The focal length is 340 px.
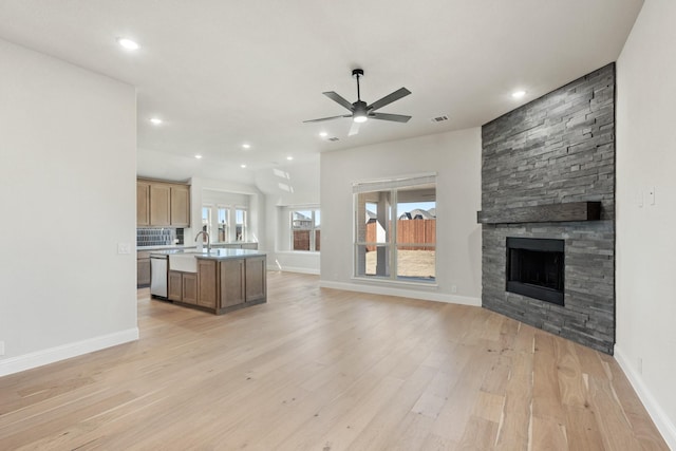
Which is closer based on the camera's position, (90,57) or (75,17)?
(75,17)

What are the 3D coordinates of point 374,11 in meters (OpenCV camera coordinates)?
(0.28, -1.64, 2.57)

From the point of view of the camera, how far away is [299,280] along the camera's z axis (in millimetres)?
8375

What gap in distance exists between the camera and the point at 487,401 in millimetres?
2475

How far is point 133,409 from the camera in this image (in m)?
2.37

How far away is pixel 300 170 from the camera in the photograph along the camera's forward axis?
29.5 ft

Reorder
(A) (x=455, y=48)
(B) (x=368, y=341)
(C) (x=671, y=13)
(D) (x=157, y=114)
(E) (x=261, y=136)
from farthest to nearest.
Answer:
1. (E) (x=261, y=136)
2. (D) (x=157, y=114)
3. (B) (x=368, y=341)
4. (A) (x=455, y=48)
5. (C) (x=671, y=13)

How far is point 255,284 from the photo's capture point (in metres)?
5.55

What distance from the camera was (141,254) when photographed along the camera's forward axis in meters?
7.47

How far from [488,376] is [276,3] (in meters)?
3.45

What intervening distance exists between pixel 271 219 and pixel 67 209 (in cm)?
724

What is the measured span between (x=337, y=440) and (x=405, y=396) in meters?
0.74

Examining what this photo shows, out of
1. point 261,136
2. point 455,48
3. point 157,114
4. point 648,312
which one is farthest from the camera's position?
point 261,136

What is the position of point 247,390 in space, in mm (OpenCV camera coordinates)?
(-712, 1299, 2650)

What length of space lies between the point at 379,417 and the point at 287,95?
3.58m

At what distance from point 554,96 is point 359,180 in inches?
140

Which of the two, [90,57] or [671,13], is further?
[90,57]

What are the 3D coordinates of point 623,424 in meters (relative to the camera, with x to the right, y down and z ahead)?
(1.88, 1.30, 2.21)

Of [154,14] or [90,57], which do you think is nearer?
[154,14]

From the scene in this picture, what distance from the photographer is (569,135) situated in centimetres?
388

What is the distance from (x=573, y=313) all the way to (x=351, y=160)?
15.0ft

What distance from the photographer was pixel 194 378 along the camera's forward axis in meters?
2.86

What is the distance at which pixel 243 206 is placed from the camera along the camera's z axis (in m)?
10.6
